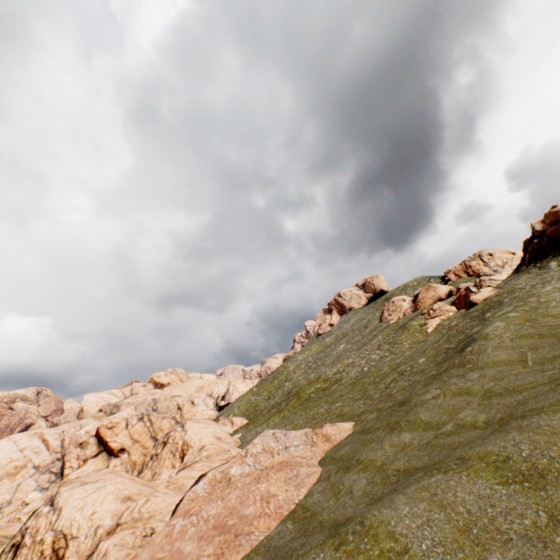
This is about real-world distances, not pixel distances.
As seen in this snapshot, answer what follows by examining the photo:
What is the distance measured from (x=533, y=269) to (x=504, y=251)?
5763 centimetres

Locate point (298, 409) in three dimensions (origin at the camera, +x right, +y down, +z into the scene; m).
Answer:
(2.90, 19.92, 43.22)

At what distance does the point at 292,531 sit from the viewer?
8.83m

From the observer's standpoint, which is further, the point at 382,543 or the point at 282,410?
the point at 282,410

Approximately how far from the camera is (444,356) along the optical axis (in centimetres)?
2352

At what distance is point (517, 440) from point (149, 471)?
38642 mm

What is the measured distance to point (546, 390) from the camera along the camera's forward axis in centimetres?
930

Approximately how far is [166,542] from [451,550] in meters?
9.06

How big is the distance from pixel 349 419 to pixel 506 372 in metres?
13.1

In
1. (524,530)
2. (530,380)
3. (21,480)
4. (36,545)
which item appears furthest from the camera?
(21,480)

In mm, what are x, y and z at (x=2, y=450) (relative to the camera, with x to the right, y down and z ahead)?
(-65608, 40192, 66125)

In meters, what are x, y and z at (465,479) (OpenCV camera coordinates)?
(4.01, 4.31, 6.07)

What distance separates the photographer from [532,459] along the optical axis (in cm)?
584

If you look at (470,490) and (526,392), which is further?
(526,392)

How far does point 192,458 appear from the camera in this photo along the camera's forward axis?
2338 cm

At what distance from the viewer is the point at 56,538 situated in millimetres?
17781

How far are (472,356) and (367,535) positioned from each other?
15565 millimetres

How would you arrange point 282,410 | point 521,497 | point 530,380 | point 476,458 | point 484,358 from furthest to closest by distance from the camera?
1. point 282,410
2. point 484,358
3. point 530,380
4. point 476,458
5. point 521,497

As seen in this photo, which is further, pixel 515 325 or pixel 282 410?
pixel 282 410

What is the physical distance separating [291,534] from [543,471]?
710 cm

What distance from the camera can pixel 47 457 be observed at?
67.3 m

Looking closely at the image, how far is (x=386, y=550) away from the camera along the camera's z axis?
509 centimetres

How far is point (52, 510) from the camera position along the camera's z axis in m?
19.8
